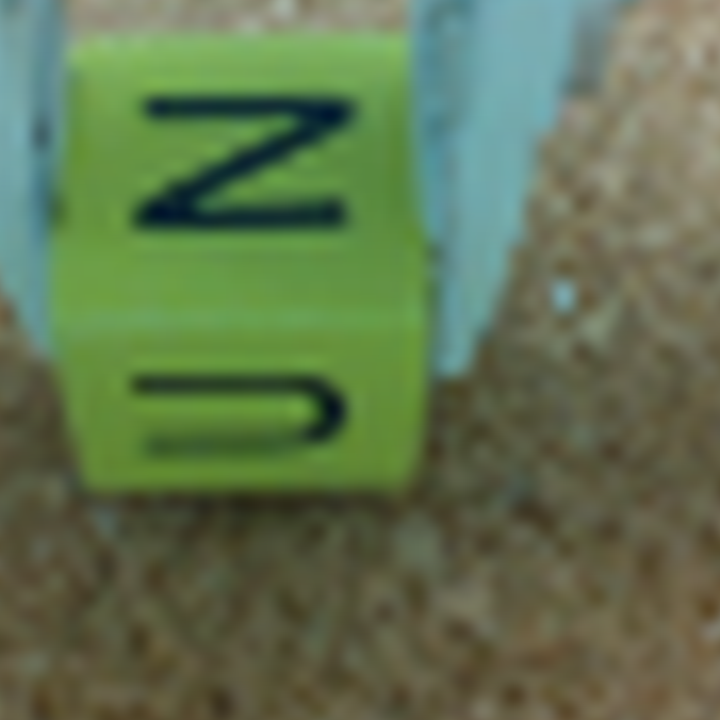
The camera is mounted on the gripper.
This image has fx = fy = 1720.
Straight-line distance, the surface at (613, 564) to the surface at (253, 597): 38 mm.
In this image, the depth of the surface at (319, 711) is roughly 176 mm.
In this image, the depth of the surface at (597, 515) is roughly 186 mm.
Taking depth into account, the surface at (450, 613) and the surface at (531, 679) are 11 mm apart.
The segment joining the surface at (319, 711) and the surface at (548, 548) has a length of 30 mm.
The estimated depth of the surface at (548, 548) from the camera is 184 mm.
